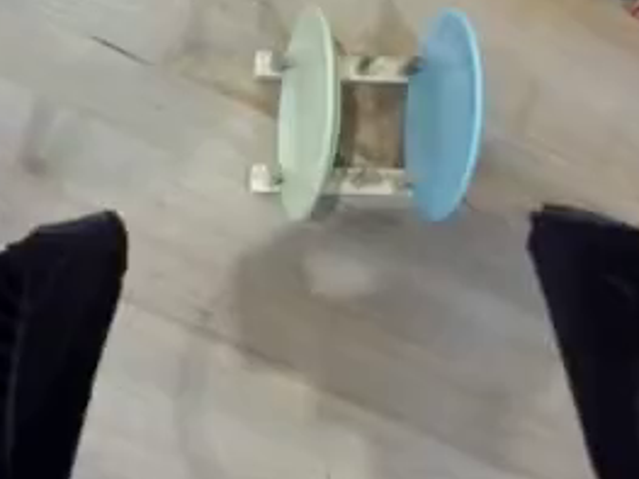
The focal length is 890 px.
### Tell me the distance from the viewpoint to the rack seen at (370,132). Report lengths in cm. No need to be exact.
Around 54 cm.

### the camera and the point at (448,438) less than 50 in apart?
Yes.

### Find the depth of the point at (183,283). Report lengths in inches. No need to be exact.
Around 21 in.

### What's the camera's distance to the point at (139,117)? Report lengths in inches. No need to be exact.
Around 21 in.

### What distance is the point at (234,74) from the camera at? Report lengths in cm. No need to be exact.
Around 53 cm.

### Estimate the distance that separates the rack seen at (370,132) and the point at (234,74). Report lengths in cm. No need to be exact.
Around 9 cm.

